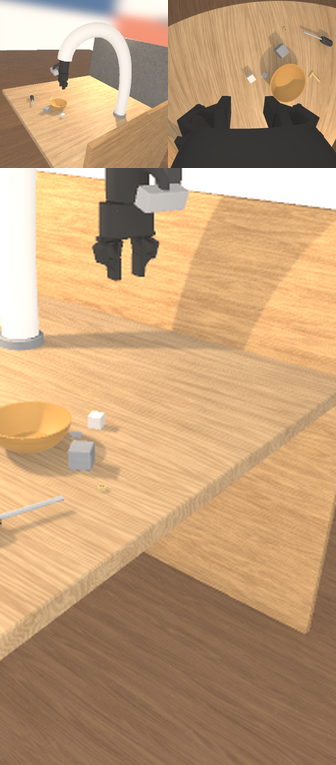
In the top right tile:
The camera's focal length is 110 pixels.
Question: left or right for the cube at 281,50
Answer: Going by the photo, right.

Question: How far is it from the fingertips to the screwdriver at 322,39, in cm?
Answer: Approximately 35.7 centimeters.

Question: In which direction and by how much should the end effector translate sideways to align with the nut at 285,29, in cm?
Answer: Looks like 13.4 centimeters to the right.

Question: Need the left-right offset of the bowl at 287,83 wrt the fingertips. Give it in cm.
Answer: Maybe 15.3 centimeters to the right.

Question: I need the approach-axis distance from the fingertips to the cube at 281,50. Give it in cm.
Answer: Roughly 19.5 centimeters.

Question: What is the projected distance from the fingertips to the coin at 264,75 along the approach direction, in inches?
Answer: 8.8 inches.

